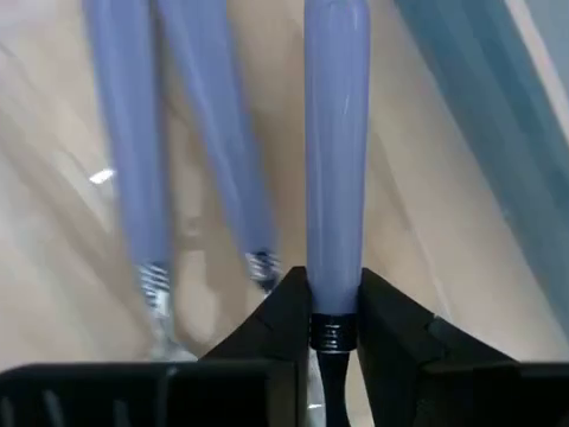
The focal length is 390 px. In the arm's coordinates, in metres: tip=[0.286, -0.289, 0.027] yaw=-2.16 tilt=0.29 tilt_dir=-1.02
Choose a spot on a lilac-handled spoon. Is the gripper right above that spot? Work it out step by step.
Lilac-handled spoon: pixel (337, 154)
Going straight down, the gripper lands at: (336, 282)
Offset right in the picture ~ -0.005 m
Offset up in the picture ~ 0.034 m
Picture right, in the arm's axes = (cos(yaw), sin(yaw)) = (cos(-2.16), sin(-2.16)) = (-0.556, -0.831)
Picture up, in the arm's axes = (-sin(yaw), cos(yaw)) = (0.831, -0.556)
Move = offset right * picture right + offset up * picture up = -0.005 * (-0.556, -0.831) + 0.034 * (0.831, -0.556) = (0.031, -0.015) m
Target = tip + move = (0.286, -0.289) + (0.031, -0.015) = (0.317, -0.304) m
Distance to move = sqrt(0.031**2 + (-0.015)**2) = 0.034 m
Lined up (within 0.02 m)? 0.034 >= 0.02, so no
